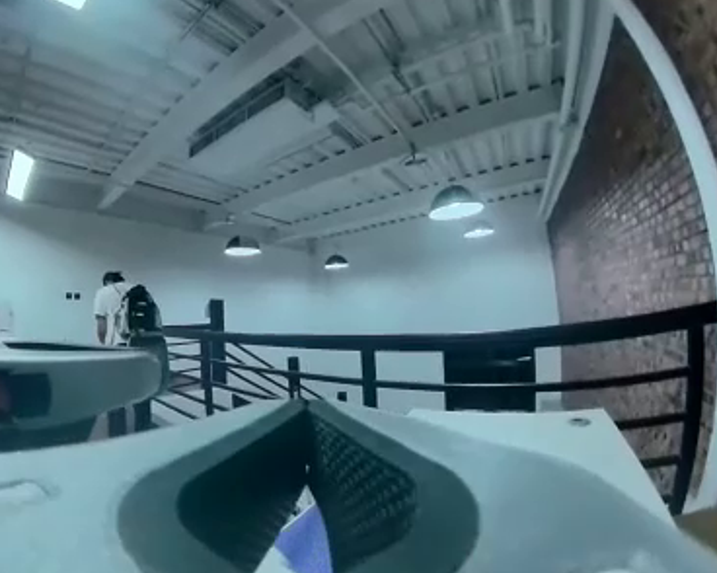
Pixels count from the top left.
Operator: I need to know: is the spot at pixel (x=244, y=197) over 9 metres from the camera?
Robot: no
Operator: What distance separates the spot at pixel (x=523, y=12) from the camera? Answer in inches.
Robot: 54 inches
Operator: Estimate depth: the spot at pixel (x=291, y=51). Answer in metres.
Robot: 1.44 metres
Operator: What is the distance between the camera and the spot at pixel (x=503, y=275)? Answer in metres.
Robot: 5.70 metres
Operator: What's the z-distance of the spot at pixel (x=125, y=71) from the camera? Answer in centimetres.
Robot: 147 centimetres
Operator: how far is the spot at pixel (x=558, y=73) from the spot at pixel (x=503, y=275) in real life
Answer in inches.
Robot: 160 inches
